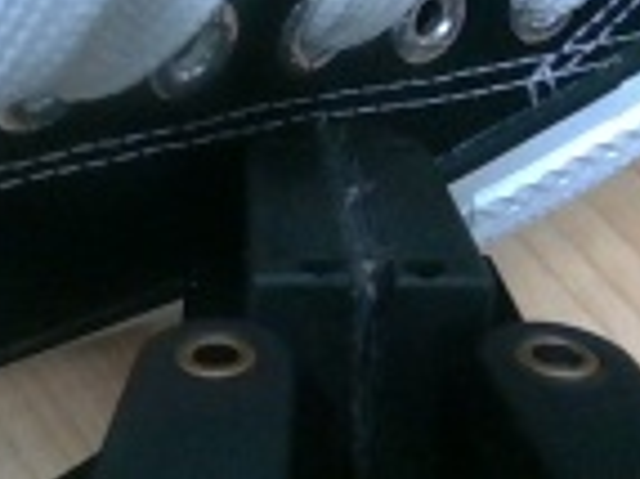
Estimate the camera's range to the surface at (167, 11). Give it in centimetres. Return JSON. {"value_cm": 7.7}
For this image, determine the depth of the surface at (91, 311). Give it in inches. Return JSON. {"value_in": 3.8}
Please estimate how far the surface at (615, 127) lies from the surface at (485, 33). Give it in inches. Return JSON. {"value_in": 0.9}
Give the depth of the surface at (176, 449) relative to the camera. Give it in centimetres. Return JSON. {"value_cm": 6.3}
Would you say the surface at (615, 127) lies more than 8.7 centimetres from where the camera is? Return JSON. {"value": true}
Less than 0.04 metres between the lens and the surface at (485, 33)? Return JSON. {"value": false}
